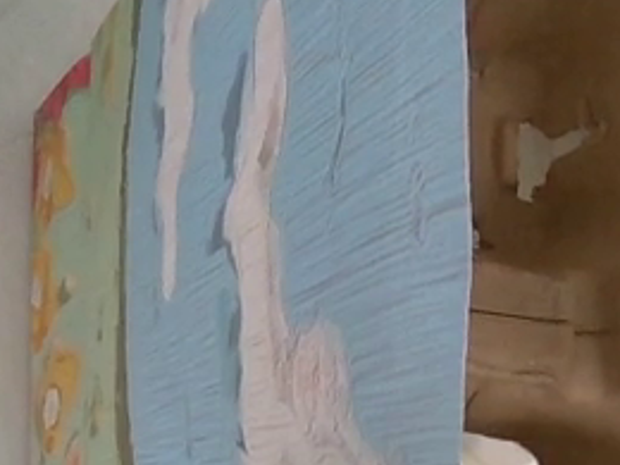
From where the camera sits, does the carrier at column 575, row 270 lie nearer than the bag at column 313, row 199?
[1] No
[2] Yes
1
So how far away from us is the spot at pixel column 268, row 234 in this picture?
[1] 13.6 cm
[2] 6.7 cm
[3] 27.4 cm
1
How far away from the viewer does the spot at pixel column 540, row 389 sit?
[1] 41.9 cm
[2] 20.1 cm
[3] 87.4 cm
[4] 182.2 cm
2
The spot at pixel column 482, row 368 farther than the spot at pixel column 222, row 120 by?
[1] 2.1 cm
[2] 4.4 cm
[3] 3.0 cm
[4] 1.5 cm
2
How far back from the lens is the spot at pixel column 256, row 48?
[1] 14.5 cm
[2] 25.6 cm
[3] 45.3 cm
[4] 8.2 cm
1
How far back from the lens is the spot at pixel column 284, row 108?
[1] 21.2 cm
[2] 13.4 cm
2
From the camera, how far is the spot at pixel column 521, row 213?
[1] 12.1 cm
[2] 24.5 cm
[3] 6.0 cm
2
